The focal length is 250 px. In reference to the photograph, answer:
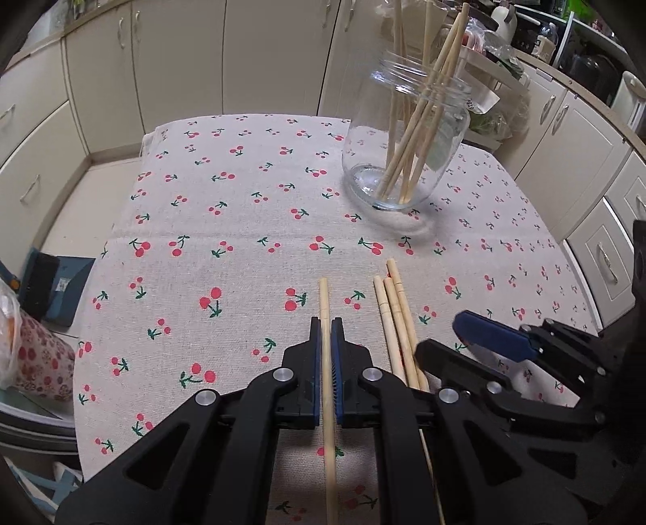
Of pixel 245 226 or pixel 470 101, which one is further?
pixel 470 101

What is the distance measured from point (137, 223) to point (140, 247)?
0.025 m

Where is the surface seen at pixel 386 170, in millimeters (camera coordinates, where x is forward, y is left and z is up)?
(171, -48, 68)

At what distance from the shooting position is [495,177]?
288 mm

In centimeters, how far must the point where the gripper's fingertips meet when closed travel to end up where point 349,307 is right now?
2.1

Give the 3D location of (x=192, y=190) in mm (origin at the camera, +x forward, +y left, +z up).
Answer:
(170, 100, 56)

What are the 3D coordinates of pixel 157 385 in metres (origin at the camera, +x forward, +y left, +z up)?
(0.093, 0.082, -0.061)

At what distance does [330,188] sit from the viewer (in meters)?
0.200

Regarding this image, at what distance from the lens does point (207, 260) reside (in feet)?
0.458

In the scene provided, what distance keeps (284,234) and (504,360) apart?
0.600 feet

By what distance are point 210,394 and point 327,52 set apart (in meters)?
0.959

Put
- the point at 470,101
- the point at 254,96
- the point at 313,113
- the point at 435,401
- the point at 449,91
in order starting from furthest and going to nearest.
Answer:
1. the point at 313,113
2. the point at 254,96
3. the point at 470,101
4. the point at 449,91
5. the point at 435,401

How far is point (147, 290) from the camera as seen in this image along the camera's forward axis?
119mm

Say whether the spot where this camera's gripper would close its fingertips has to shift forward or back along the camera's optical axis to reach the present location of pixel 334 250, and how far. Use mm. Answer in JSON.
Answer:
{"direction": "forward", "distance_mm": 32}

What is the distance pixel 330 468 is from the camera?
0.286 ft

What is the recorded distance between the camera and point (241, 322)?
12.3 cm

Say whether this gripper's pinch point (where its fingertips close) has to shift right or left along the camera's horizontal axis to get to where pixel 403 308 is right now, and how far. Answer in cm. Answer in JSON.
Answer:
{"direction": "right", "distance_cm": 5.1}

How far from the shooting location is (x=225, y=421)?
0.206ft

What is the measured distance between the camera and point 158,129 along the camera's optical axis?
0.224 metres

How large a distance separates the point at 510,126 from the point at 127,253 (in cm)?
115.2

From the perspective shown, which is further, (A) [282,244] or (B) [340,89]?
(B) [340,89]

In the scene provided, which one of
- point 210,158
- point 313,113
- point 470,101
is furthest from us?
point 313,113

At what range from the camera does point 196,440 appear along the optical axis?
0.048m

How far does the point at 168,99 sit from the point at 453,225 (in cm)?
104.1

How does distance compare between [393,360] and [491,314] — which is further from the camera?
[491,314]

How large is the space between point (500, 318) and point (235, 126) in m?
0.314

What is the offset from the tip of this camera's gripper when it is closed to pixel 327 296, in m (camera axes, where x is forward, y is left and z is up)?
(0.012, -0.004, 0.015)
